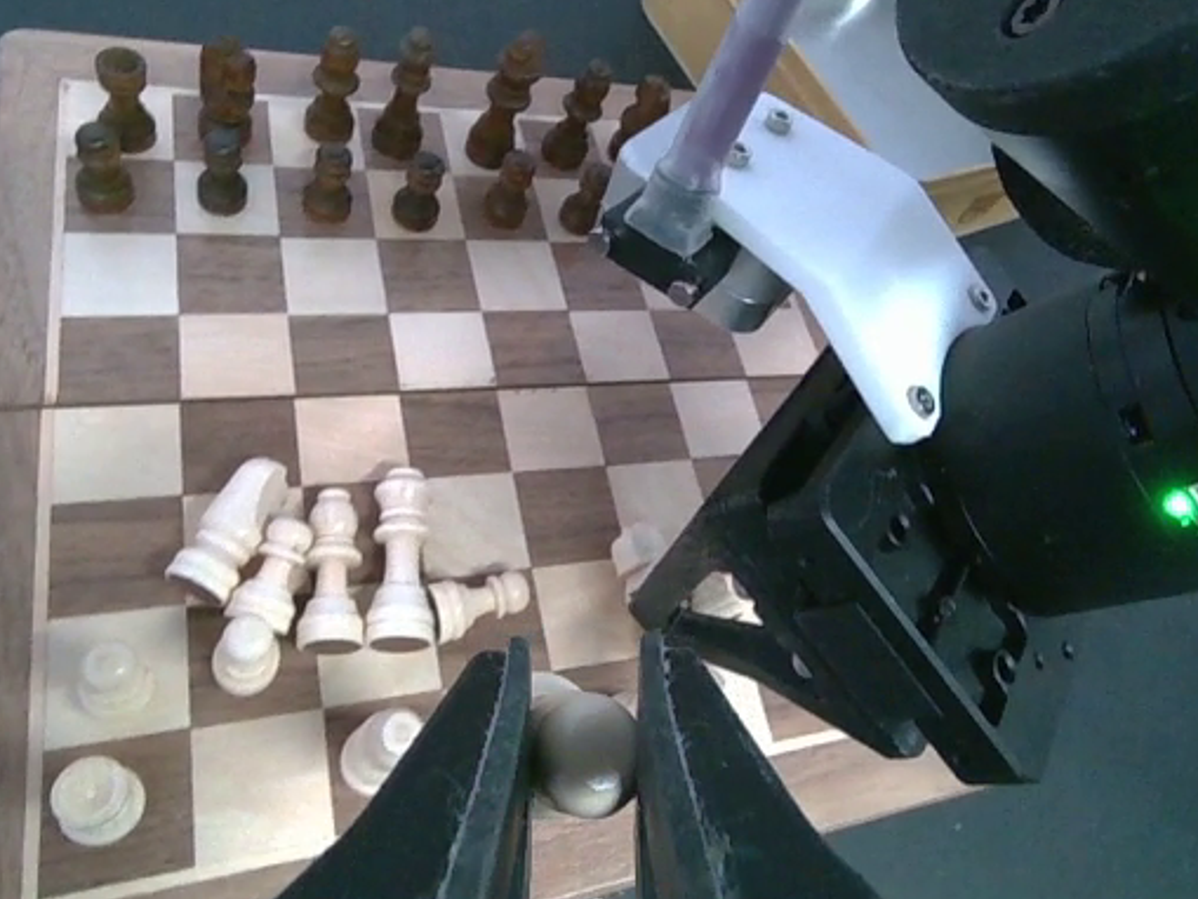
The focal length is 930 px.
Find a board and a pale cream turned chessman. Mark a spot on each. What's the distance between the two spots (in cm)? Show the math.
Board: at (158, 344), depth ≈ 26.1 cm
Pale cream turned chessman: at (330, 627), depth ≈ 22.5 cm
Gap in the image plane ≈ 9.2 cm
Depth gap = 26.1 − 22.5 = 3.6 cm
Straight-line distance = √(gap in the image plane² + depth gap²) = √(9.2² + 3.6²) = 9.9 cm
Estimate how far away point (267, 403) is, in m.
0.263
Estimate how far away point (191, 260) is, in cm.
27.9
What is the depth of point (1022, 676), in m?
0.162
